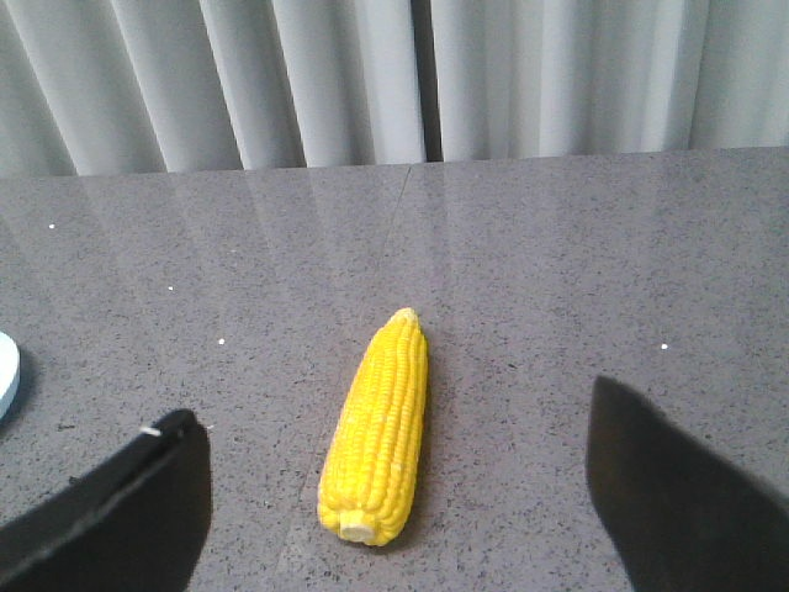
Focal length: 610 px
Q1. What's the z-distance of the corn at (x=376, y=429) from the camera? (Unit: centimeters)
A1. 33.5 cm

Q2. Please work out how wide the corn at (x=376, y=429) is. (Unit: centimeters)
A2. 4.9 cm

